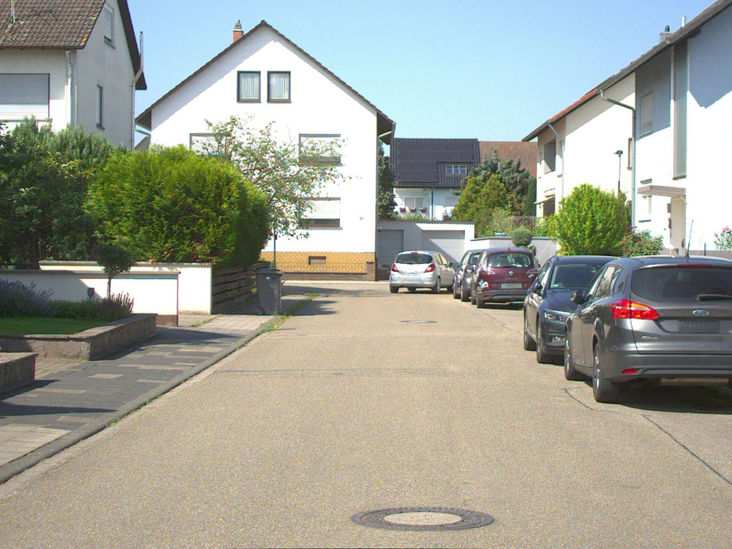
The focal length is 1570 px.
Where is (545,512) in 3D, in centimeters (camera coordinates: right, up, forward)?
(106, -139, 929)

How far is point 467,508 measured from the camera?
30.3 ft

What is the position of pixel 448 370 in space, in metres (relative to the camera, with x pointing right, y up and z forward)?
(1.03, -1.19, 19.69)

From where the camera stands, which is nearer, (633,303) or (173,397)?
(633,303)

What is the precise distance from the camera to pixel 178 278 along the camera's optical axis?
29055 millimetres

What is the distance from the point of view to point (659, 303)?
49.4 feet

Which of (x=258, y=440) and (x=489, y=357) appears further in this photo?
(x=489, y=357)

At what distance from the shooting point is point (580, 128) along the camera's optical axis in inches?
2752

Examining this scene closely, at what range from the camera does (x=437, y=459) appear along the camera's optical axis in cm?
1139

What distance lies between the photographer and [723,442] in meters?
13.0

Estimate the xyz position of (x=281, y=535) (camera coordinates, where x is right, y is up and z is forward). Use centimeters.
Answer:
(-46, -140, 845)

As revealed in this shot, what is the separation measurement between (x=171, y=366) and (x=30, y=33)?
28.8m

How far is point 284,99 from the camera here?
229 feet

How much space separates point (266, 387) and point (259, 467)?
6.41 meters

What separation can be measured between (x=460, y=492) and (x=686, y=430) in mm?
4488

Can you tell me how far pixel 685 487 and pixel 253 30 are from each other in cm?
6732

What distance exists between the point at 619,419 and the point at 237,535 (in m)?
6.69

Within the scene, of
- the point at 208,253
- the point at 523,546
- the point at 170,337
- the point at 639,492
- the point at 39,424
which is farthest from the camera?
the point at 208,253

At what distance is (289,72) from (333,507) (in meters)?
61.7

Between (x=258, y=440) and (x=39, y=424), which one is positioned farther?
(x=39, y=424)

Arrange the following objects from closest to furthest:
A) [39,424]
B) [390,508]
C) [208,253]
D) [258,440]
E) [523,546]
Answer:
[523,546] → [390,508] → [258,440] → [39,424] → [208,253]

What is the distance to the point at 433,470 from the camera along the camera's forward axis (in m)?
10.9

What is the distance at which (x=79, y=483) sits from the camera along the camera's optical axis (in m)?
10.4
